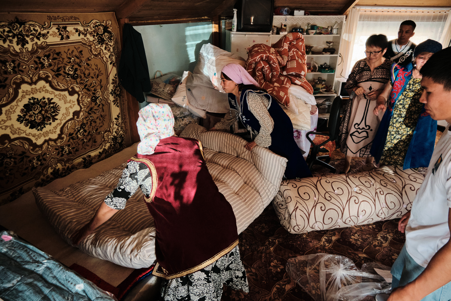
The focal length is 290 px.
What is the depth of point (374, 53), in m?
2.908
